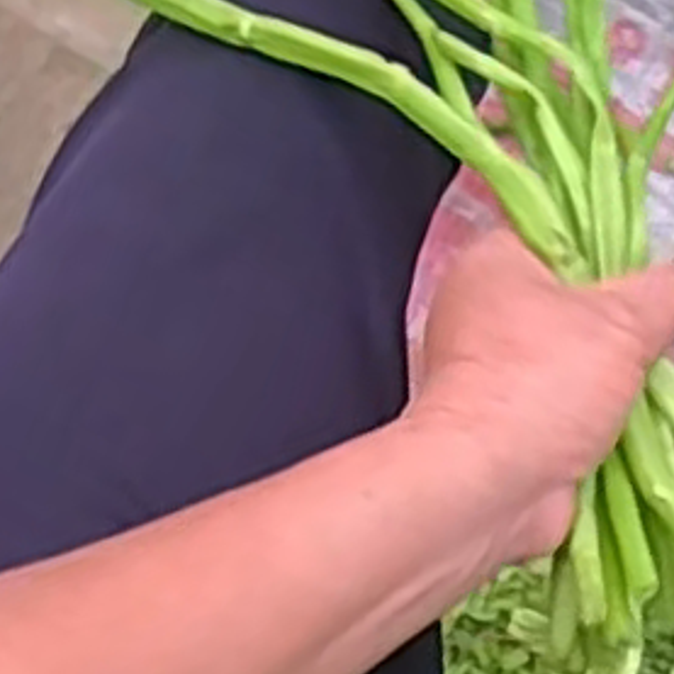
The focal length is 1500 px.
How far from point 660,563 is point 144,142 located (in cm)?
19.8

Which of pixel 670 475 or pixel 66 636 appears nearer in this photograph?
pixel 66 636

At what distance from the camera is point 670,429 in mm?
429

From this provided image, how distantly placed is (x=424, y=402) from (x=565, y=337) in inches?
1.64

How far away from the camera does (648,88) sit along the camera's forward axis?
0.883 m

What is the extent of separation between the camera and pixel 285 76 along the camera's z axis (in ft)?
1.507

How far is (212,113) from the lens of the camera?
457mm

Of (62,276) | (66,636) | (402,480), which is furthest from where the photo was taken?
(62,276)

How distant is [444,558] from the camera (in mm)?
373

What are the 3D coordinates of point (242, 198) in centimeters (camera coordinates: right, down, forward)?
(-2.8, -4.1, 45.1)

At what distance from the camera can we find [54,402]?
43.1 cm

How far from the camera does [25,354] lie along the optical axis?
43.8 cm

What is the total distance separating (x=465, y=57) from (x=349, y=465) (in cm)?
16.3

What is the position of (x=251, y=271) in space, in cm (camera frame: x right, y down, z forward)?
(-2.5, -1.9, 44.8)

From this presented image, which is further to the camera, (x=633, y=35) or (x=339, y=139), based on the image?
(x=633, y=35)

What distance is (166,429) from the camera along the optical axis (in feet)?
1.434

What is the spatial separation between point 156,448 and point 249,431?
0.029m

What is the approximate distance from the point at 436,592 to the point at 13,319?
0.154m

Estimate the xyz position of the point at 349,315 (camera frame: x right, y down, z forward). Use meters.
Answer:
(0.004, -0.007, 0.461)

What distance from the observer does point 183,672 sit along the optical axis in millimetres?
328

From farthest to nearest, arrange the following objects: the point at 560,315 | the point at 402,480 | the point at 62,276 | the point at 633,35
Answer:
the point at 633,35, the point at 62,276, the point at 560,315, the point at 402,480
